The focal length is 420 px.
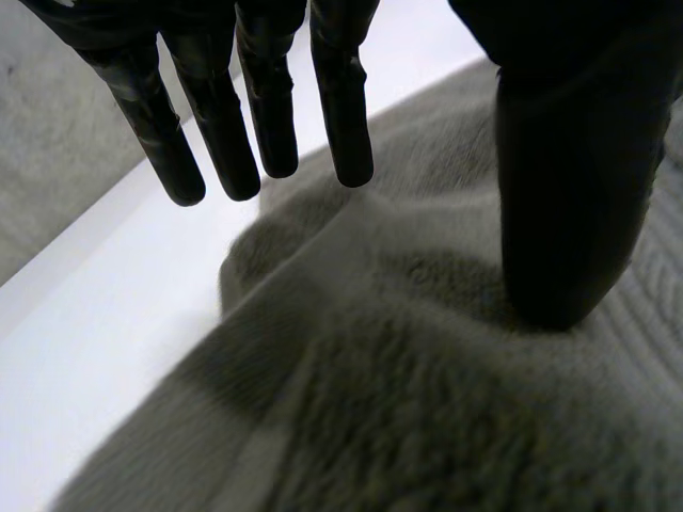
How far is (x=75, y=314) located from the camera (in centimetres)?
33.2

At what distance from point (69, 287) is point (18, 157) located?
230 mm

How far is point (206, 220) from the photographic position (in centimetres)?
34.6

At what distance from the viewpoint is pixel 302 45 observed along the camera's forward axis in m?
0.68

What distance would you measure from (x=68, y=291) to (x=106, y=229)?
9.8cm

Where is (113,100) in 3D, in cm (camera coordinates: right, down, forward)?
(-31.8, -22.1, 57.7)

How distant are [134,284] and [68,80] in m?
0.38

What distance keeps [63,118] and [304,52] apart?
13.58 inches

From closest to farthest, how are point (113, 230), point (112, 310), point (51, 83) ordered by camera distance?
point (112, 310), point (113, 230), point (51, 83)

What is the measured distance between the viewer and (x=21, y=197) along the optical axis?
0.49m

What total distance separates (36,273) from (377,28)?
49.8 centimetres

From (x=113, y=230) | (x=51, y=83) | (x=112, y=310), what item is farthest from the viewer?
(x=51, y=83)

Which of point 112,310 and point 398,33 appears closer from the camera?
point 112,310

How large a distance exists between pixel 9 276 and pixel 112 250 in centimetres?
19.5

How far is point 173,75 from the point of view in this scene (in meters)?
0.65

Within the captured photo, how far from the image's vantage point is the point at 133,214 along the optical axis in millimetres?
439

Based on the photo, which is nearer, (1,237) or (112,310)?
(112,310)

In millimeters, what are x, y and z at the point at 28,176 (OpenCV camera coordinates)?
(-378, -100, 499)

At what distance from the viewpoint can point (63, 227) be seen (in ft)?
1.73

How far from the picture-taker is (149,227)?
0.39 m

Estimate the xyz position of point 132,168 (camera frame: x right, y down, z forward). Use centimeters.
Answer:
(-30.1, -13.2, 59.7)

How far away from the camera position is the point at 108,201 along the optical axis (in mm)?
530
